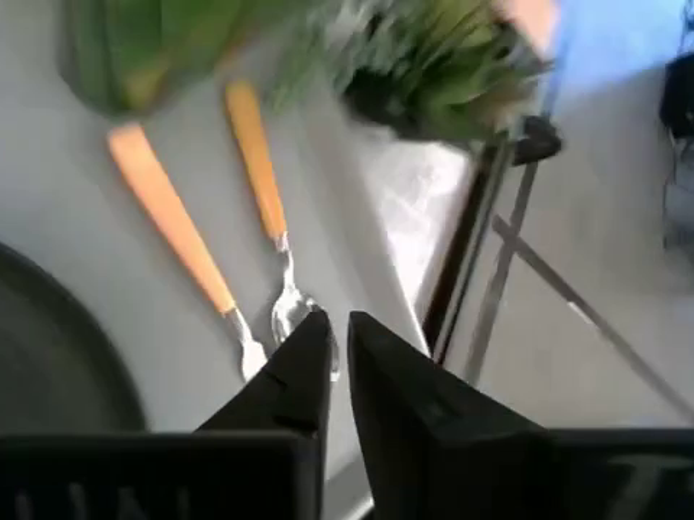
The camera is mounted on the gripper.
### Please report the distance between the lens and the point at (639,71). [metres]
I'd say 2.608 metres.

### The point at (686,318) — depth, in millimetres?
Estimated at 2843 millimetres.

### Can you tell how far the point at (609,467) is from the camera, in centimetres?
The camera is 3.7 centimetres from the point at (609,467).

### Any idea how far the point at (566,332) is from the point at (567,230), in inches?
About 17.2 inches, straight-line.

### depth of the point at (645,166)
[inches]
I'd estimate 102.4 inches.

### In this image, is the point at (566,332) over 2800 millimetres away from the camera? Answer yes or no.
No

